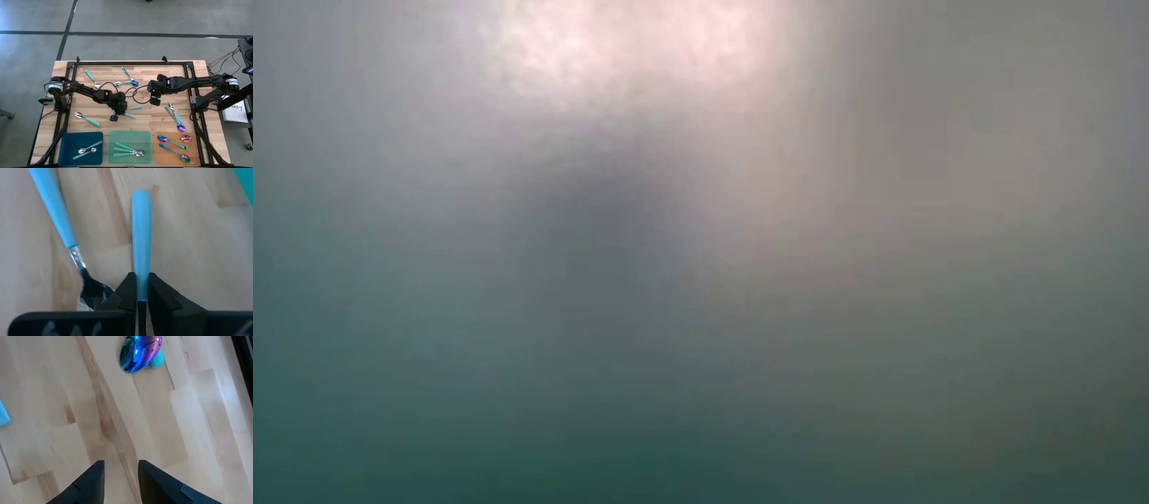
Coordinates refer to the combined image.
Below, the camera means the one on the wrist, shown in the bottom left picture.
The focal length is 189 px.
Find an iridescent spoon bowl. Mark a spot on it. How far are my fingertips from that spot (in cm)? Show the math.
Where the fingertips would meet: pixel (126, 470), depth: about 10.9 cm
Iridescent spoon bowl: pixel (139, 352), depth: about 23.6 cm
Ahead = object depth - fingertip depth = 23.6 - 10.9 = 12.7 cm
Right of the fingertips: about 2.9 cm
Down from the fingertips: about -12.8 cm
Distance = sqrt(ahead^2 + right^2 + down^2) = sqrt(12.7^2 + 2.9^2 + (-12.8)^2) = 18.3 cm
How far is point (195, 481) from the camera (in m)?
0.26
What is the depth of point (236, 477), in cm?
28.0
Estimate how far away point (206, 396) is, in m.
0.27
